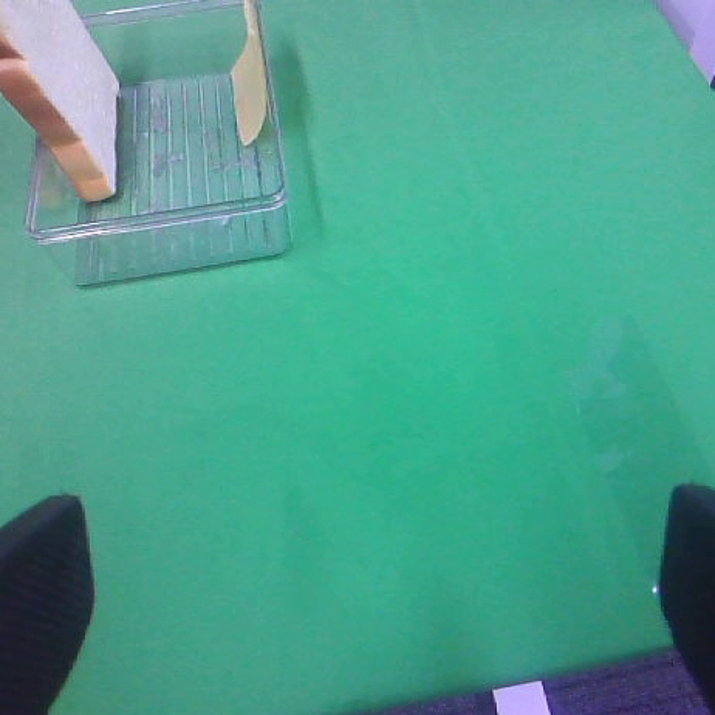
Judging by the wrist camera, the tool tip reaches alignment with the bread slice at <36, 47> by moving up.
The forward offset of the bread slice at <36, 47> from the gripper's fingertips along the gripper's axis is 13 inches.
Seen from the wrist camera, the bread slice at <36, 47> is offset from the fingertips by 6 inches left.
